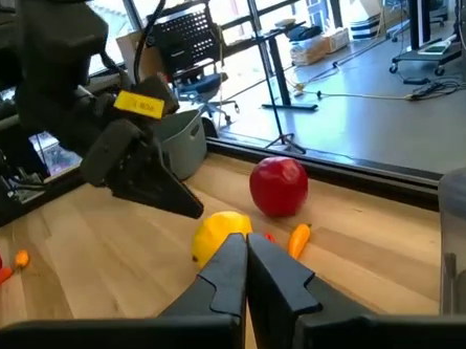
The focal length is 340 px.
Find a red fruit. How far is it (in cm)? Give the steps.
Pixel: (278, 181)
Opposite edges: (278, 157), (278, 216)
Size in the image = 216 - 157 = 59 px
Actual size ≈ 6.5 cm
Distance = focal length * actual size / size in the image = 340 * 6.5 / 59 = 37.5 cm
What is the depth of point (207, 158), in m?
0.615
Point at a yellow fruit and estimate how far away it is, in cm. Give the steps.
Pixel: (226, 223)
Opposite edges: (191, 252), (242, 215)
Size in the image = sqrt((242 - 191)^2 + (252 - 215)^2) = 63 px
Actual size ≈ 6.2 cm
Distance = focal length * actual size / size in the image = 340 * 6.2 / 63 = 33.5 cm
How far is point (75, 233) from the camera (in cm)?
51.8
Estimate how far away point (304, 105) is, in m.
3.411
